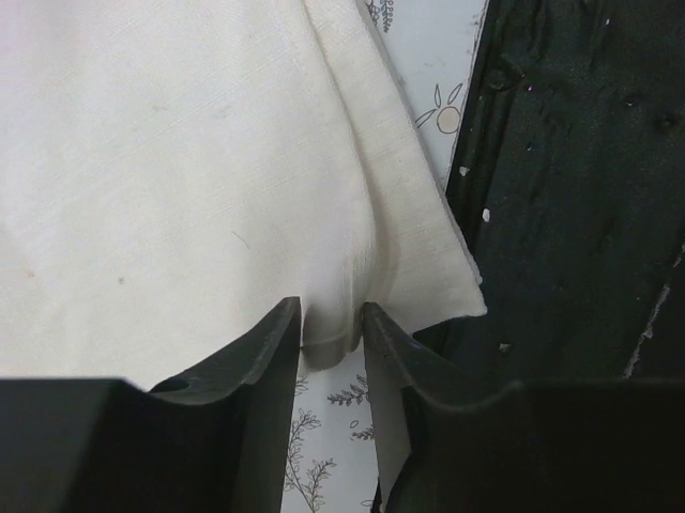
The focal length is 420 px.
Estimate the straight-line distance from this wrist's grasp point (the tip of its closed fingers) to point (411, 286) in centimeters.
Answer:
3.1

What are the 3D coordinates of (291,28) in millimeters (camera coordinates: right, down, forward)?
(-14, -76, 137)

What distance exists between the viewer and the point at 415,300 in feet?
0.512

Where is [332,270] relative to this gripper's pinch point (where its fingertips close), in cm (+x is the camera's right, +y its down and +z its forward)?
(0.1, -1.4, 0.6)

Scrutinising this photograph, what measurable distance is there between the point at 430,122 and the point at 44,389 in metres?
0.132

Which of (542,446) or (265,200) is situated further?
(265,200)

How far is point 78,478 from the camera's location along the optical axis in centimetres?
3.0

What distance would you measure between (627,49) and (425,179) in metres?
0.067

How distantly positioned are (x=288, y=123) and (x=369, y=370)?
96 millimetres

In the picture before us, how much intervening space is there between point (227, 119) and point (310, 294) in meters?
0.072

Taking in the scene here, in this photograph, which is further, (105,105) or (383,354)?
(105,105)

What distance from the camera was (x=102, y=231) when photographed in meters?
0.183

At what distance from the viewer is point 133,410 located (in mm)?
34

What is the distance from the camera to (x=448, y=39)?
0.131 metres

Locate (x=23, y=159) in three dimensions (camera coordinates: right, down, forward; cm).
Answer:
(-13.7, -4.4, 18.3)

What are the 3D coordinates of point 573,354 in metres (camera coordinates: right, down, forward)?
(0.085, 0.034, 0.149)

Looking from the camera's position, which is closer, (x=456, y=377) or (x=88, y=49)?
(x=456, y=377)

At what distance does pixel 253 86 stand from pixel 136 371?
146 millimetres

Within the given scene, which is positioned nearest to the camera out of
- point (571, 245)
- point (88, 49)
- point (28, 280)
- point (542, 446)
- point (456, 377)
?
point (542, 446)

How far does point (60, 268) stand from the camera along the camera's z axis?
19.5cm

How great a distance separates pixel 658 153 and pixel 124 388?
0.501 ft

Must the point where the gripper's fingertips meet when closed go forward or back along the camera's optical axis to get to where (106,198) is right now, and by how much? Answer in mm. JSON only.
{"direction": "forward", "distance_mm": 28}

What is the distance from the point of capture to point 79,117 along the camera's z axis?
0.554 feet

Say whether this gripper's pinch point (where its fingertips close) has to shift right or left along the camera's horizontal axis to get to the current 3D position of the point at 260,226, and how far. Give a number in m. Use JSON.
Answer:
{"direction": "left", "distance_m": 0.027}

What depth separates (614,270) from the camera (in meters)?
0.137

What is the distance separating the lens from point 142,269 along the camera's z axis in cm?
18.3

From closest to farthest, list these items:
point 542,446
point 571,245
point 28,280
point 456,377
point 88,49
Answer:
point 542,446 < point 456,377 < point 571,245 < point 88,49 < point 28,280
